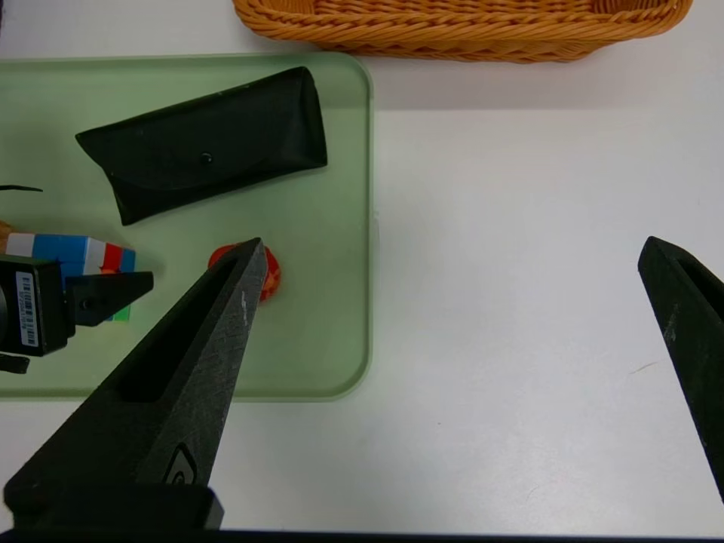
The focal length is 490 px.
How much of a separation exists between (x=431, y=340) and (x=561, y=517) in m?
0.155

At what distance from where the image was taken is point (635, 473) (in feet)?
1.077

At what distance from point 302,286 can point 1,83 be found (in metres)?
0.308

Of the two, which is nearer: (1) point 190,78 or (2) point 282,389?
(2) point 282,389

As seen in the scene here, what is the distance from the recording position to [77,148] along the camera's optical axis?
0.416 meters

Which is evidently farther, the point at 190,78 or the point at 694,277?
the point at 190,78

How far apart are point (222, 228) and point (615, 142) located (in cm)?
31.5

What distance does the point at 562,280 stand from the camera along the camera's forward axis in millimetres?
355

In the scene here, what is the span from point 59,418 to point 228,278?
0.357 m

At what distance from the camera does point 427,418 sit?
0.352m

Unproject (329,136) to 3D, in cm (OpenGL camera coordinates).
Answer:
(-2.5, 10.7, -39.3)

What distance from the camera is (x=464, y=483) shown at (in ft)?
1.123

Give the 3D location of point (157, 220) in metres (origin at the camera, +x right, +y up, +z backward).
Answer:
(-0.158, 0.040, -0.399)

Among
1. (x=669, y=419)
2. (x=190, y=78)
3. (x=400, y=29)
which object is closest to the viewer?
(x=400, y=29)

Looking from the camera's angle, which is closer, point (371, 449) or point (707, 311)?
point (707, 311)

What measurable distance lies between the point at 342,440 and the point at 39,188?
1.022 ft

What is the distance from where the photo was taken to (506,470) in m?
0.340

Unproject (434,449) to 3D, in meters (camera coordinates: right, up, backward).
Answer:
(0.052, -0.129, -0.348)

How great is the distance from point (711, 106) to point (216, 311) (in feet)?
1.414

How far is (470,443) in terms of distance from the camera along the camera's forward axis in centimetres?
34.6

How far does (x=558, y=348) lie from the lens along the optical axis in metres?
0.348

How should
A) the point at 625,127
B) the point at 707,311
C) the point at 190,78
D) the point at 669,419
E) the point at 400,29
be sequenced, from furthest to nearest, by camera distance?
the point at 190,78 > the point at 625,127 > the point at 669,419 > the point at 400,29 > the point at 707,311

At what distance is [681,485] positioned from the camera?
323 mm
